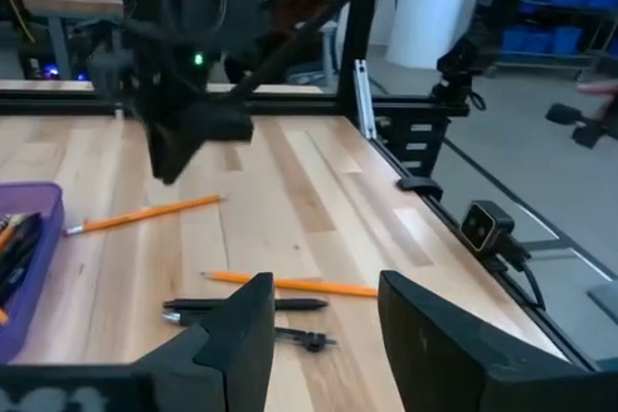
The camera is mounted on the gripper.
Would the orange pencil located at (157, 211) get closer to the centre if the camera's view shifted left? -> yes
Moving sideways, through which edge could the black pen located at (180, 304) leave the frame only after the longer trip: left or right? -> right
